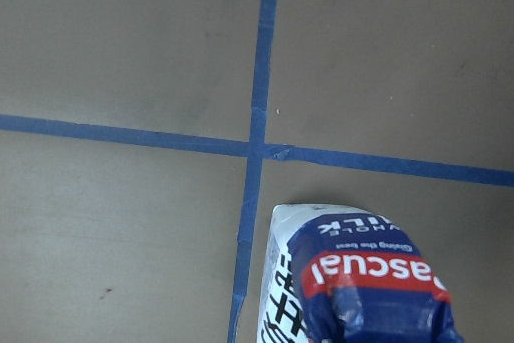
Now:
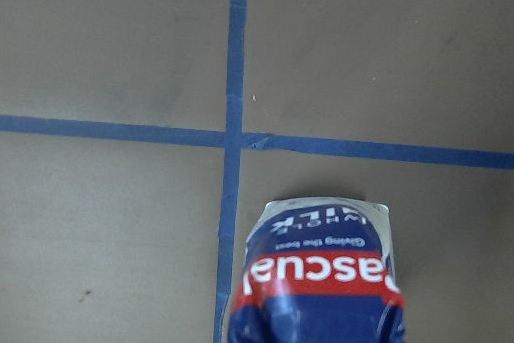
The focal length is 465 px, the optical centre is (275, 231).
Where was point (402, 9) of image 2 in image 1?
[421, 33]
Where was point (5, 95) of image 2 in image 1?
[39, 99]
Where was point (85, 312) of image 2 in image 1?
[105, 309]
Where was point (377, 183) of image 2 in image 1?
[390, 196]
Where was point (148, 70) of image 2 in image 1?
[178, 81]
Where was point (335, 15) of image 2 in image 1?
[357, 37]
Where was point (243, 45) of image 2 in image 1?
[269, 61]
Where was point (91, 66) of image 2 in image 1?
[124, 75]
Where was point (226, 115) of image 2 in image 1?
[250, 126]
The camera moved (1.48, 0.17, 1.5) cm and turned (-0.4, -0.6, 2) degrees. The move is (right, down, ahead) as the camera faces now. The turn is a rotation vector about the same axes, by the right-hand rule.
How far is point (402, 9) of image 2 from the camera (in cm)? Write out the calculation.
Match in image 1: (421, 33)
Lens distortion: small
Corrected for the turn = (421, 33) rotated by (0.4, 0.6, -2) degrees = (420, 23)
Disparity in x = 420 − 402 = 18 px
Pixels from centre = 420 − 275 = 145 px
Depth = (focal length × move right − pixels from centre × move ahead) / disparity = (465 × 1.48 − 145 × 1.5) / 18 = (688.2 − 217.5) / 18 = 470.7 / 18 = 26.1 cm
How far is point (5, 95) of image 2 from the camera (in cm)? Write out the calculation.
Match in image 1: (39, 99)
Lens distortion: small
Corrected for the turn = (39, 99) rotated by (0.4, 0.6, -2) degrees = (40, 104)
Disparity in x = 40 − 5 = 35 px
Pixels from centre = 40 − 275 = -235 px
Depth = (focal length × move right − pixels from centre × move ahead) / disparity = (465 × 1.48 − (-235) × 1.5) / 35 = (688.2 − (-352.5)) / 35 = 1040.7 / 35 = 29.7 cm
